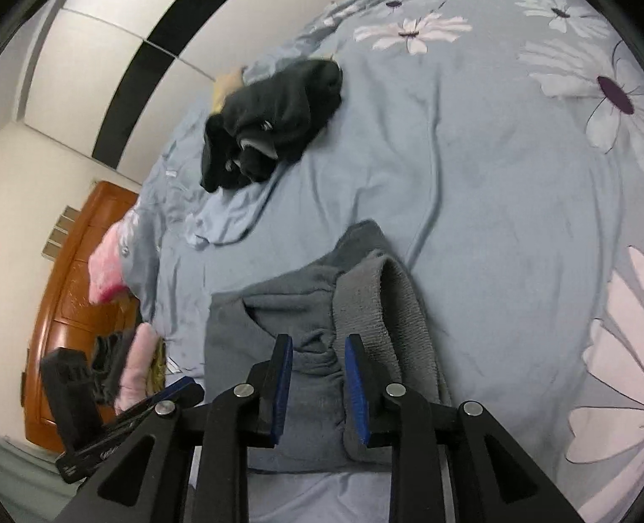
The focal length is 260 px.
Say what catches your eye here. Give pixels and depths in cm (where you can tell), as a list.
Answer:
- floral sheet (570, 197)
- wooden headboard (73, 289)
- sweatshirt (275, 323): 19.2 cm

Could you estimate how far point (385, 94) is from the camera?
25.9 cm

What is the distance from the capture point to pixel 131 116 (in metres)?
1.153

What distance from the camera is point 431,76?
224mm

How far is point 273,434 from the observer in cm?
6.2

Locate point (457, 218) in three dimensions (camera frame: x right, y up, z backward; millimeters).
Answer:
(106, 35, -180)

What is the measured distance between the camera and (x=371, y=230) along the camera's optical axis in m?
0.183

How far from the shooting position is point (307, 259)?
0.879 feet

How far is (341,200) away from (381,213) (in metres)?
0.051

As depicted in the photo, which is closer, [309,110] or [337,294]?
[337,294]

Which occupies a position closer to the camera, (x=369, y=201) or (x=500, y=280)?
(x=500, y=280)

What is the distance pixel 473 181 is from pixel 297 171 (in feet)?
0.696

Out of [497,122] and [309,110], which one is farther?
[309,110]

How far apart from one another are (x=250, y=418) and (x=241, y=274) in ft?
0.956

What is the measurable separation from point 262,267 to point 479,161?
264mm

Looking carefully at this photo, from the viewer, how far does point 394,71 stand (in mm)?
262

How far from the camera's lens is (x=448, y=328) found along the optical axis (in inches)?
6.30

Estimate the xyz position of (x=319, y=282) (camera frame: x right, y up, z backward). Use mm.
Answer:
(-2, -15, -181)
